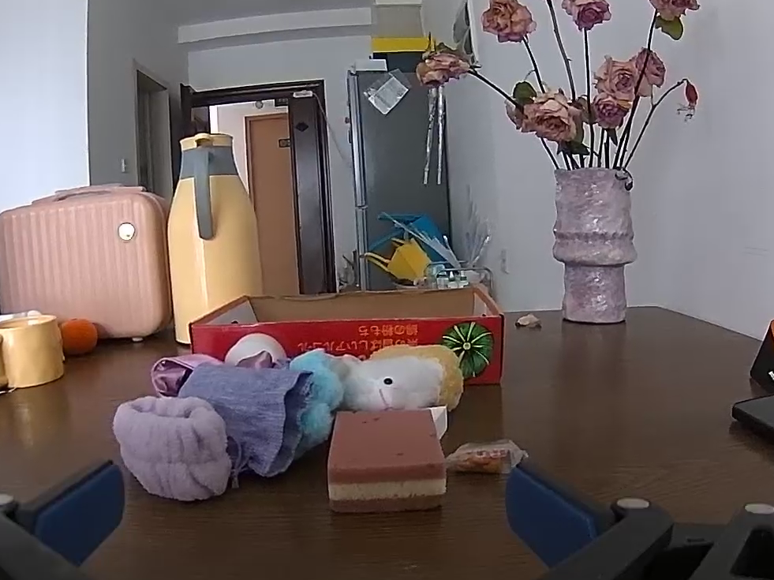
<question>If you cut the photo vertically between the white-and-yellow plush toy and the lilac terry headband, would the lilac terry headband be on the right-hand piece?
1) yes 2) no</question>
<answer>2</answer>
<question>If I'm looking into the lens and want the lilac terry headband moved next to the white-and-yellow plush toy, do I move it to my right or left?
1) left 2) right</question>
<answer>1</answer>
